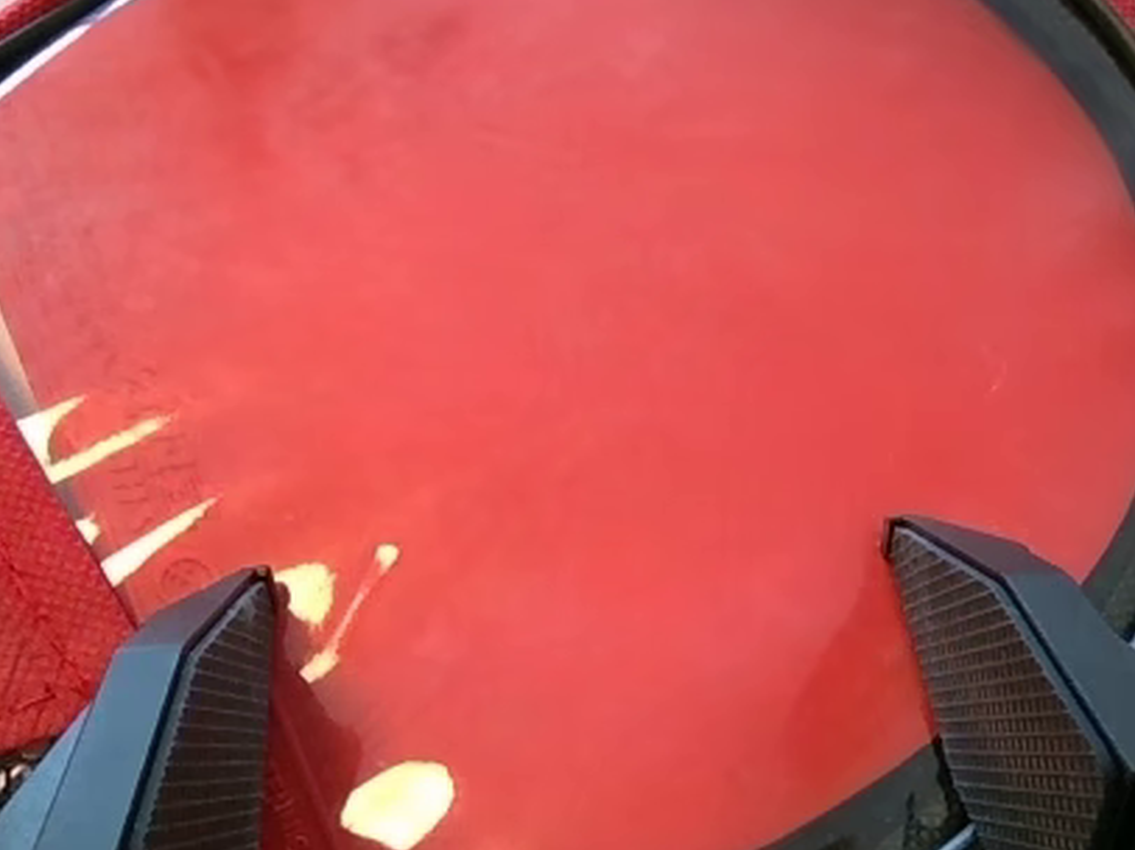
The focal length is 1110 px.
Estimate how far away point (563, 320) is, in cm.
13.7
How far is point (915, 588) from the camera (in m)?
0.119
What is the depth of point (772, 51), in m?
0.151
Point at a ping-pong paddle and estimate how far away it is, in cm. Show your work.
Pixel: (549, 381)
Endpoints: (135, 606), (1049, 76)
Apparent size = √((1049 - 135)² + (606 - 76)²) = 1057 px
True size ≈ 13.7 cm
Distance from the camera = focal length × true size / apparent size = 1110 × 13.7 / 1057 = 14.4 cm
